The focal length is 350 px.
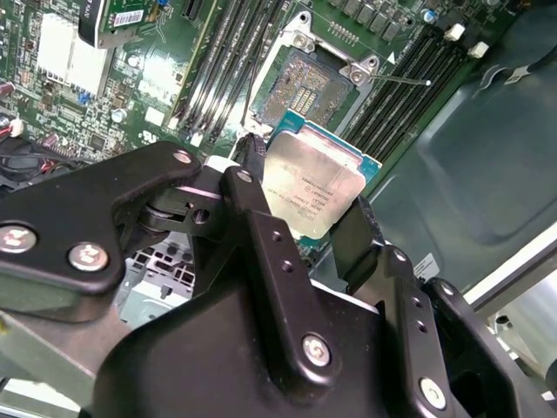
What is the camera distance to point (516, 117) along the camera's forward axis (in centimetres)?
18.9

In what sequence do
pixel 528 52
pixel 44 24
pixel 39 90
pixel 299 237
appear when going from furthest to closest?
1. pixel 39 90
2. pixel 44 24
3. pixel 528 52
4. pixel 299 237

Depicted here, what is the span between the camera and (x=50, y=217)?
65mm

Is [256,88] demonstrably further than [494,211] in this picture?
Yes

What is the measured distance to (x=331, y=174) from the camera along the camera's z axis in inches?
5.67

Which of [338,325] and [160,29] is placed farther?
[160,29]

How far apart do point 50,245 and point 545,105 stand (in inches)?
8.61

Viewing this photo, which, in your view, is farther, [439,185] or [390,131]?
[390,131]

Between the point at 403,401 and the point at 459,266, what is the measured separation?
13.0cm

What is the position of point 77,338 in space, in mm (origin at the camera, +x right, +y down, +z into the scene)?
(-35, 23, 60)

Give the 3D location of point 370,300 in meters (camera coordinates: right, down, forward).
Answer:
(0.030, 0.030, 0.110)

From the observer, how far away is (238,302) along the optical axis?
0.07 m

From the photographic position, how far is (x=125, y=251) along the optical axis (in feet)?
0.32

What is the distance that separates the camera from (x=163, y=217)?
104 mm

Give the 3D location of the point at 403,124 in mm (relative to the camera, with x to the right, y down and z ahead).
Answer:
(96, -63, 262)

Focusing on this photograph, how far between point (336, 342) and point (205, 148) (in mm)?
241

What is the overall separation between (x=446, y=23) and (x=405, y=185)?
0.11m

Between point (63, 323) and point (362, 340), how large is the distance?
0.06 metres

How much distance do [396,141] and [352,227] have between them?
14.7cm

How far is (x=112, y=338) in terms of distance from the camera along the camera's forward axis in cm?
6.3

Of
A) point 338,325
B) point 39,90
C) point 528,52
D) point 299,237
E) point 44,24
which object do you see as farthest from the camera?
point 39,90

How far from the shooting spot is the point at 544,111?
173mm

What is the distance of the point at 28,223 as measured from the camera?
0.06 meters
